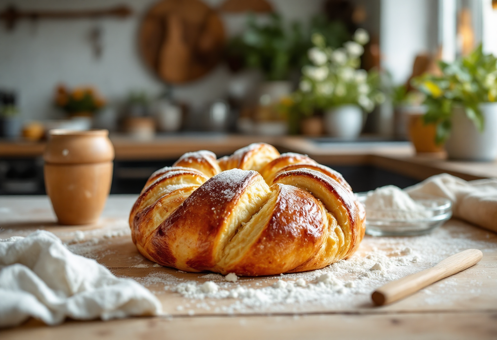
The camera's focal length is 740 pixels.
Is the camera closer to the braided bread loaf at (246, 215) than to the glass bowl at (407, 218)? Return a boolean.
true

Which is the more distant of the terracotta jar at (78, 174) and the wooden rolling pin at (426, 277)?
The more distant is the terracotta jar.

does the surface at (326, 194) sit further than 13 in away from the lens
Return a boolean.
true

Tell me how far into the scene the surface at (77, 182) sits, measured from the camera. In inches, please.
37.2 in from the camera.

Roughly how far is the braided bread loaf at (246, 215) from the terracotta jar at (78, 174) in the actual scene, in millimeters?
281 mm or so.

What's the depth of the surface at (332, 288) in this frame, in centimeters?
Estimated at 71.6 cm.

